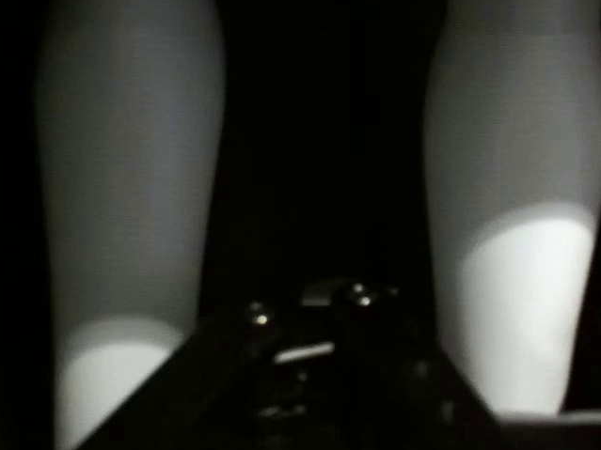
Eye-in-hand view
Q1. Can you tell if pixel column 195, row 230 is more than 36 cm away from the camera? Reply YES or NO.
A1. NO.

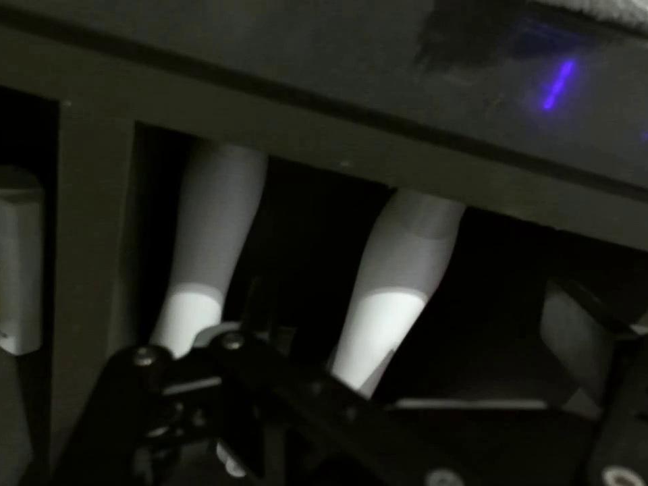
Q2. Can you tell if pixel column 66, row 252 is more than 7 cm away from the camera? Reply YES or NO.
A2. YES.

